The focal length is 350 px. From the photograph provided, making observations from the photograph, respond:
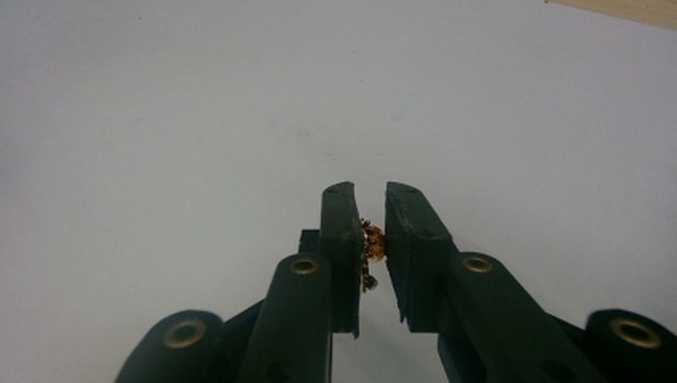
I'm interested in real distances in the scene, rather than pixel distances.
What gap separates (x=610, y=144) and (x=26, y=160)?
1.028 ft

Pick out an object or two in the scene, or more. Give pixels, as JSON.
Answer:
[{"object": "small gold-coloured trinket", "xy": [371, 246]}]

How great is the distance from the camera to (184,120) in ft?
0.675

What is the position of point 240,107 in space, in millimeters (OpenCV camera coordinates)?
(-58, -50, 206)

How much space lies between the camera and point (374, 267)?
0.426 ft

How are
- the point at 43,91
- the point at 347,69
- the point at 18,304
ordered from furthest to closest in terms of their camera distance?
1. the point at 43,91
2. the point at 347,69
3. the point at 18,304

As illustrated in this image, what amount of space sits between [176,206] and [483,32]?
211 mm

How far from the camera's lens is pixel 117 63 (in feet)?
0.812

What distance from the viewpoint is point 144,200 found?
0.575 feet

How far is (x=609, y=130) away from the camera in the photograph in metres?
0.168

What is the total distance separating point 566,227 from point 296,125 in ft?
0.454

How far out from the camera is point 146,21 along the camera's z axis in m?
0.277

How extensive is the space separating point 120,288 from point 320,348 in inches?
5.40

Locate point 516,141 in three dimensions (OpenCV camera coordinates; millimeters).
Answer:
(88, -25, 171)

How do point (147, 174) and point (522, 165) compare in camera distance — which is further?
point (147, 174)

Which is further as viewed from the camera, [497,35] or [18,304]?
[497,35]

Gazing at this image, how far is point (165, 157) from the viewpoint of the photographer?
191 millimetres

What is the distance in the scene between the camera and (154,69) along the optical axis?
0.238 metres
